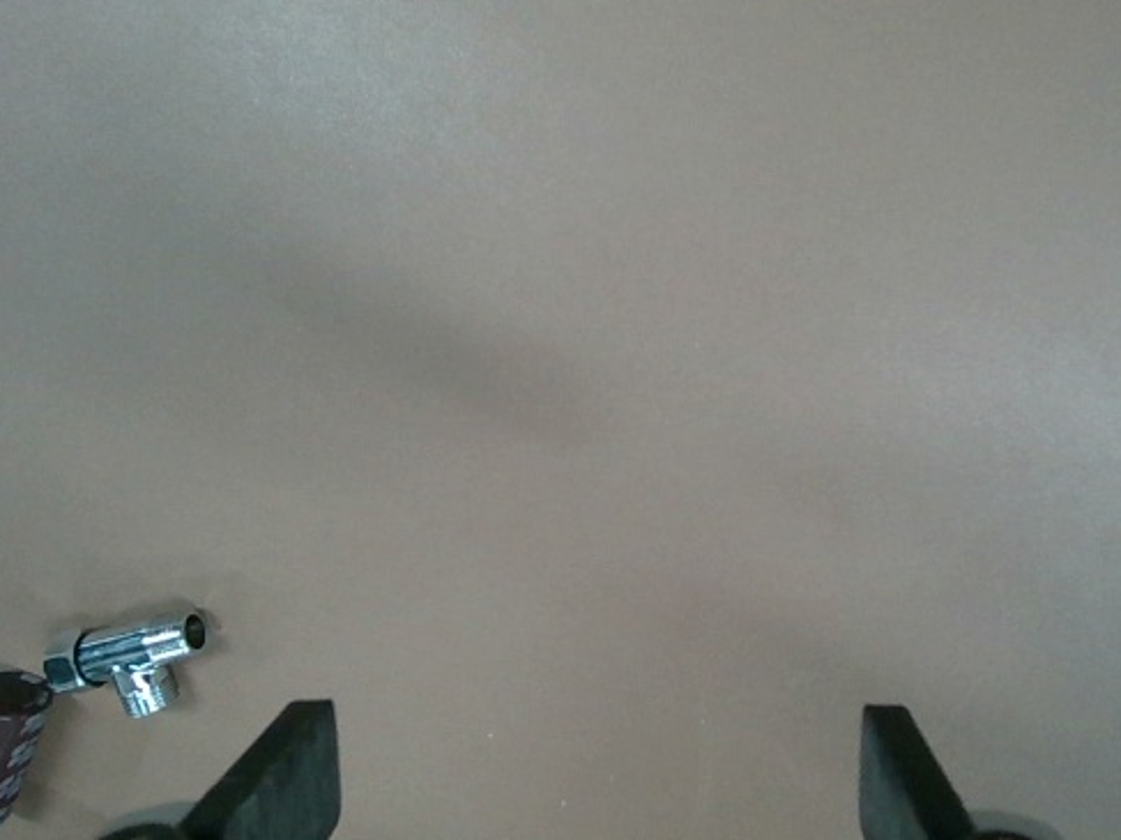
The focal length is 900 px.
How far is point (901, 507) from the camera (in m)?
0.35
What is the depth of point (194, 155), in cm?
33.7
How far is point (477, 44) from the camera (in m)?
0.33
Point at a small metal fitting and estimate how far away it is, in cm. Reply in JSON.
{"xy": [130, 659], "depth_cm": 35.3}
